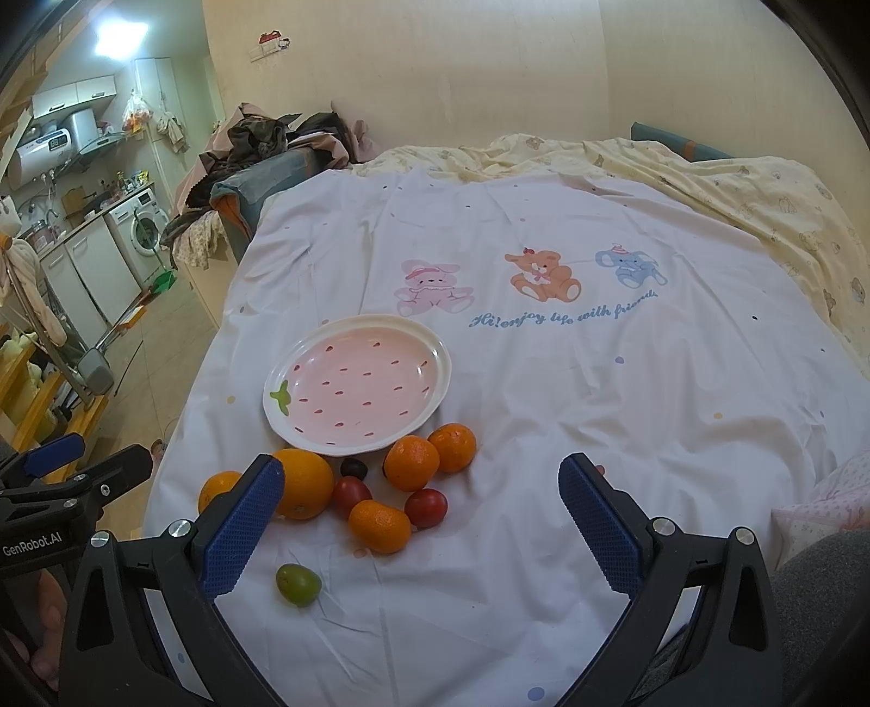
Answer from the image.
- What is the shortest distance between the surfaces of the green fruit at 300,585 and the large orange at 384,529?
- 4.2 cm
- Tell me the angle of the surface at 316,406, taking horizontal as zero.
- 10°
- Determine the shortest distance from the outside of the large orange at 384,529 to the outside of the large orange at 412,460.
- 1.9 cm
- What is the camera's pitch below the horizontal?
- 43°
